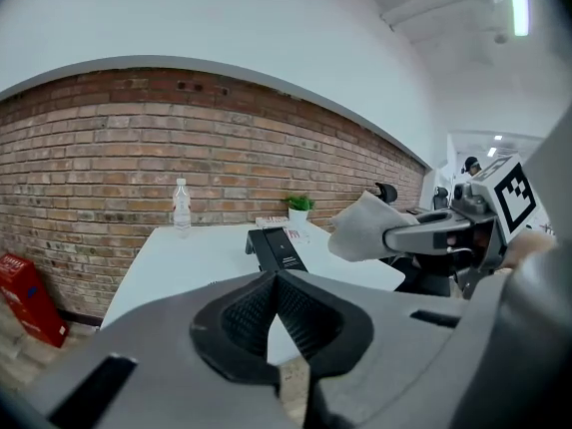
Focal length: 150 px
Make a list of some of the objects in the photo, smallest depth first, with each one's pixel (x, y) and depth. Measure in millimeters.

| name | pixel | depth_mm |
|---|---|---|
| clear plastic bottle | [181, 198] | 490 |
| green potted plant | [299, 207] | 759 |

